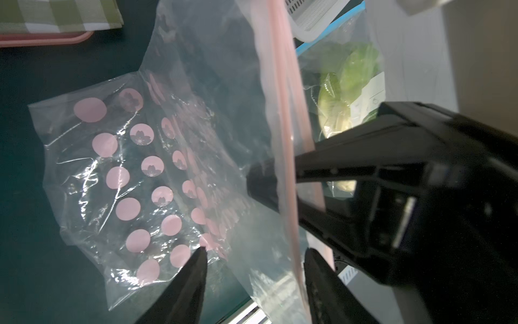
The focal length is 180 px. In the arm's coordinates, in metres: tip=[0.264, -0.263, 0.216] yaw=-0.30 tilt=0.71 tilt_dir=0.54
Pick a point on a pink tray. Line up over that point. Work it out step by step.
Pink tray: pixel (54, 37)
Where the gripper would land: (189, 199)
Gap right in the picture: about -0.141 m
Gap up in the picture: about 0.175 m
Picture right, in the arm's axes = (cos(yaw), sin(yaw)) = (cos(-0.30), sin(-0.30)) = (0.955, -0.296)
Picture up, in the arm's axes = (-sin(yaw), cos(yaw)) = (0.296, 0.955)
Move = gap right * picture right + gap up * picture up = -0.141 * (0.955, -0.296) + 0.175 * (0.296, 0.955) = (-0.083, 0.209) m
New position = tip + move = (0.264, -0.263) + (-0.083, 0.209) = (0.181, -0.054) m
Length of the move = sqrt((-0.083)^2 + 0.209^2) = 0.225 m
Lined up before the move (within 0.02 m)? 0.225 >= 0.02, so no
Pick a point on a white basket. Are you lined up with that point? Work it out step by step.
White basket: pixel (321, 15)
Where the gripper would land: (189, 199)
Gap right in the picture: about 0.177 m
Gap up in the picture: about 0.264 m
Picture right, in the arm's axes = (cos(yaw), sin(yaw)) = (cos(-0.30), sin(-0.30)) = (0.955, -0.296)
Picture up, in the arm's axes = (-sin(yaw), cos(yaw)) = (0.296, 0.955)
Move = gap right * picture right + gap up * picture up = 0.177 * (0.955, -0.296) + 0.264 * (0.296, 0.955) = (0.247, 0.200) m
New position = tip + move = (0.264, -0.263) + (0.247, 0.200) = (0.511, -0.063) m
Length of the move = sqrt(0.247^2 + 0.200^2) = 0.318 m
Lined up (within 0.02 m)? 0.318 >= 0.02, so no
